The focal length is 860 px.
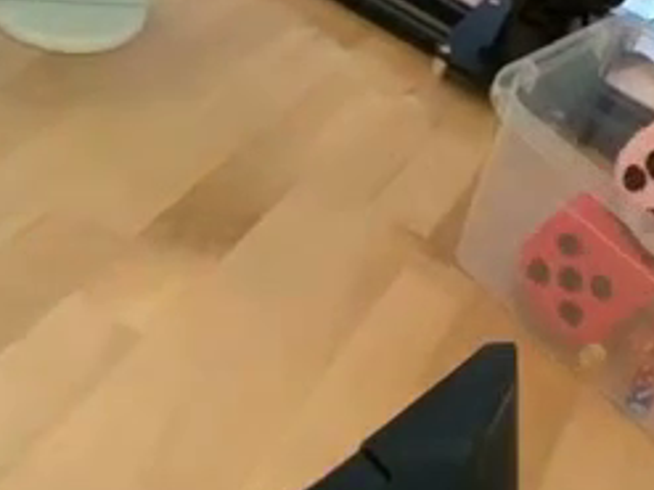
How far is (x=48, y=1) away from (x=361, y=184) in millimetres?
251

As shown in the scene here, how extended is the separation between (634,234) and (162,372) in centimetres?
27.1

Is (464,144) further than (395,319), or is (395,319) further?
(464,144)

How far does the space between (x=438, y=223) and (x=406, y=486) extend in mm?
557

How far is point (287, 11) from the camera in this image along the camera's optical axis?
73.9 cm

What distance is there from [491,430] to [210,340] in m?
0.446

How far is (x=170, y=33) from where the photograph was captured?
2.252 feet

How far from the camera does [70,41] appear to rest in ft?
2.109

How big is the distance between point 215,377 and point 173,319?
0.044 meters

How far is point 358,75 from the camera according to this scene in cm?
71.1

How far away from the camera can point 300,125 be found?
2.144 ft

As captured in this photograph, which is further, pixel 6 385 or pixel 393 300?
pixel 393 300

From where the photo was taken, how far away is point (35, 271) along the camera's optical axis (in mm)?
526

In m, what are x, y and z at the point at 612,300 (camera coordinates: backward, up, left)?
(-0.509, -0.035, -0.176)

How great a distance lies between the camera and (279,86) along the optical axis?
2.220 feet

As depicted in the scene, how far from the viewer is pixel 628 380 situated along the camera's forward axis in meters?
0.532

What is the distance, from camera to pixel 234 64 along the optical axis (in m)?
0.680

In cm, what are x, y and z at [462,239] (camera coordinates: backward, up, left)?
(-58.4, 0.4, -9.3)

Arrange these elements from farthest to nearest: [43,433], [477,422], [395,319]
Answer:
[395,319], [43,433], [477,422]

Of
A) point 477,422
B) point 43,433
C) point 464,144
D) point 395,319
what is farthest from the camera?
point 464,144

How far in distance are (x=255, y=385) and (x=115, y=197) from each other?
0.154 metres

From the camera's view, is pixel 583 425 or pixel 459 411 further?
pixel 583 425

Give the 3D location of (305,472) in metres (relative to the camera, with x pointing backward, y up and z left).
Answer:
(-0.477, -0.122, 0.009)
